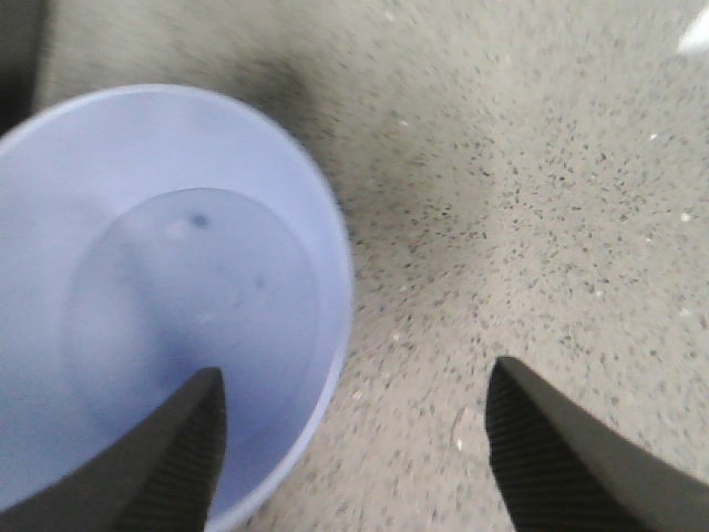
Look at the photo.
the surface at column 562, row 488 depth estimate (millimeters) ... 80
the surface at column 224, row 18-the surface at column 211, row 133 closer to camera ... surface at column 211, row 133
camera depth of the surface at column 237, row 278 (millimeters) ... 230
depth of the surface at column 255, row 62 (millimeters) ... 269
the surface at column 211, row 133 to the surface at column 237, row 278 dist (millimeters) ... 63
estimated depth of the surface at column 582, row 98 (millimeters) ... 246
